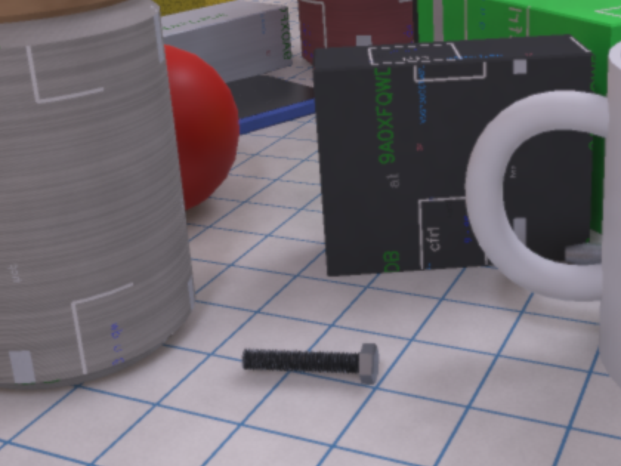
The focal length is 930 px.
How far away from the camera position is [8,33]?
222 millimetres

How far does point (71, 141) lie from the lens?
0.769 feet

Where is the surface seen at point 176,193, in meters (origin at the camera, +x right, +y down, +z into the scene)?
(-0.038, -0.012, 0.270)

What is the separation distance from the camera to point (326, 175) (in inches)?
11.66

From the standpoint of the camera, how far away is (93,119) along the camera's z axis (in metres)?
0.236

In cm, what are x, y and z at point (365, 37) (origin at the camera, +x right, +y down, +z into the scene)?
(3.2, -11.5, 53.7)

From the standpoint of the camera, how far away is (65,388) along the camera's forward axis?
0.264 m

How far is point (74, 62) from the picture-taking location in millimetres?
228

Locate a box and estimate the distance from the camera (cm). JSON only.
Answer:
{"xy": [425, 142], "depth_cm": 29.1}

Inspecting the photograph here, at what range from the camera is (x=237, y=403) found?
25.0 centimetres

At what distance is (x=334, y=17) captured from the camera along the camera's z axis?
538mm

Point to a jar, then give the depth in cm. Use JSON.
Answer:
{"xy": [31, 151], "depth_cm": 23.2}
